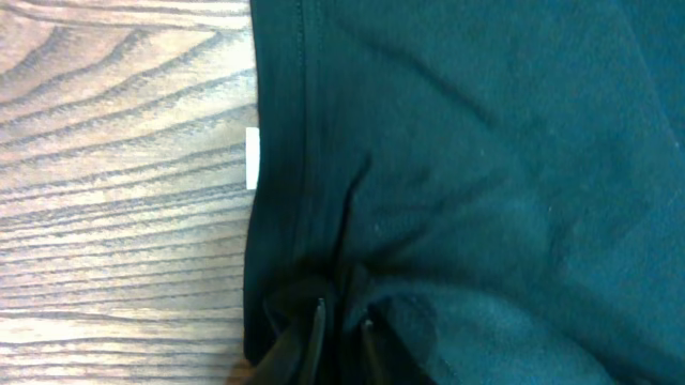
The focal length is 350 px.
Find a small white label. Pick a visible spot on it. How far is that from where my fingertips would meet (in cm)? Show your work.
Where the fingertips would meet: at (340, 316), depth: about 9.5 cm
Small white label: at (250, 132), depth: about 14.9 cm
Forward = object depth - fingertip depth = 14.9 - 9.5 = 5.4 cm
Right of the fingertips: about -3.9 cm
Down from the fingertips: about -6.0 cm
Straight-line distance = sqrt(forward^2 + right^2 + down^2) = sqrt(5.4^2 + (-3.9)^2 + (-6.0)^2) = 9.0 cm
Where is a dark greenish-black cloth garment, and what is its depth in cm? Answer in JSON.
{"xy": [465, 257], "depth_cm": 15.9}
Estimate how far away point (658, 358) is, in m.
0.165
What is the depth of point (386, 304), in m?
0.160
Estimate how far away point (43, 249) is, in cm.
14.7
